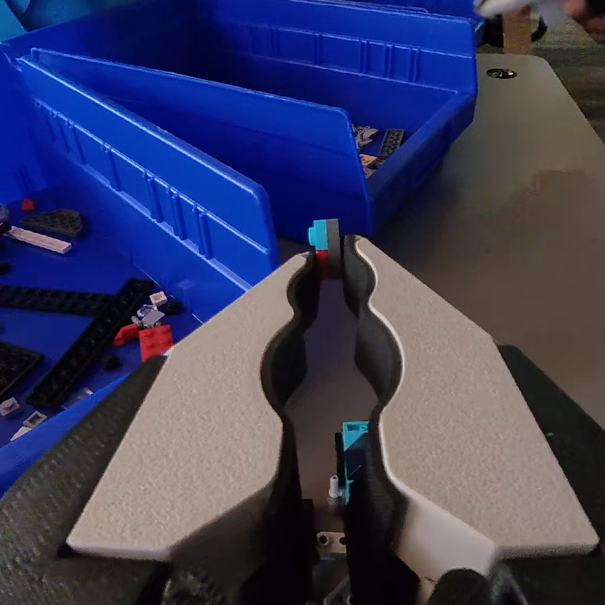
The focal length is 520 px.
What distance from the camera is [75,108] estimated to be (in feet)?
1.042

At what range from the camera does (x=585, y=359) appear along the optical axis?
0.895 feet

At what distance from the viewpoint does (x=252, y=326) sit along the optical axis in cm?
10.3

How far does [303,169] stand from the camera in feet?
1.040

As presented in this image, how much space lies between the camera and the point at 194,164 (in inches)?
9.38

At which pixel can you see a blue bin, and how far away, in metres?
(136,156), 0.281 metres

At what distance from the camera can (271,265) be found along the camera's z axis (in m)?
0.225

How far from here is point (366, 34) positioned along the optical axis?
0.453 metres

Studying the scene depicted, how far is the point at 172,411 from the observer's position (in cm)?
8.4

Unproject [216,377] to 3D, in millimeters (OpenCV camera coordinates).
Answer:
(-14, 13, 90)
